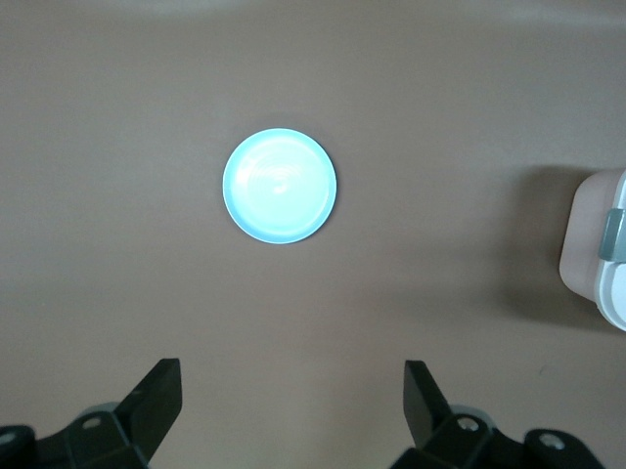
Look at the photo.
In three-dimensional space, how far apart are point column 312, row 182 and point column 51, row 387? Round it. Roughly 61 cm.
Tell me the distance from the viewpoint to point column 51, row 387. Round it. Roughly 70 cm.
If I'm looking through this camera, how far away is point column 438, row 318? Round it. Roughly 64 cm.
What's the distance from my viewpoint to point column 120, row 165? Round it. Roughly 64 cm.
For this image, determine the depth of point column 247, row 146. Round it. Roughly 61 cm.
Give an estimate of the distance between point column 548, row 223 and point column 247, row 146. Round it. Roughly 50 cm.
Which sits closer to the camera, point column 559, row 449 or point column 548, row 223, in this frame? Point column 559, row 449.
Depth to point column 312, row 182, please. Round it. Roughly 62 cm.
